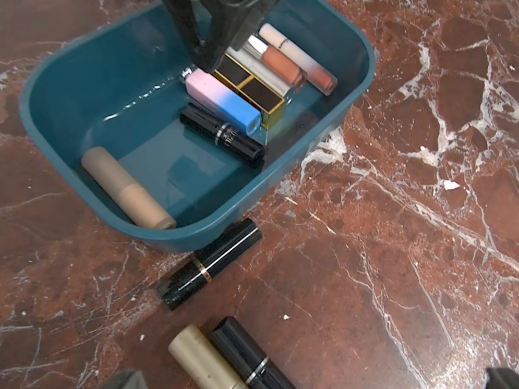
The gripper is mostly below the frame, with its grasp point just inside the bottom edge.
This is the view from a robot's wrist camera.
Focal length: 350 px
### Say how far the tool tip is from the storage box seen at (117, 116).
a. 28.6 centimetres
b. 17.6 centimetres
a

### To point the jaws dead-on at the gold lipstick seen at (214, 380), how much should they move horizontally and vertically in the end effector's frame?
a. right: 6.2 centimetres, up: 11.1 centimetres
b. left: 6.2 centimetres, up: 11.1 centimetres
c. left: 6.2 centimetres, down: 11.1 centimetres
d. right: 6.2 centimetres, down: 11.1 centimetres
c

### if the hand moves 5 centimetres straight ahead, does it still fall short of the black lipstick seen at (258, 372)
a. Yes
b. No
a

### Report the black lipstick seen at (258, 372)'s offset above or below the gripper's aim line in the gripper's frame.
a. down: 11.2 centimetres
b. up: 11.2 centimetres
a

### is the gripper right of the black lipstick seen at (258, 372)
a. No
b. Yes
b

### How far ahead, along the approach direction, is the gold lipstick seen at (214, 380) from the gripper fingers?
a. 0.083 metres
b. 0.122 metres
a

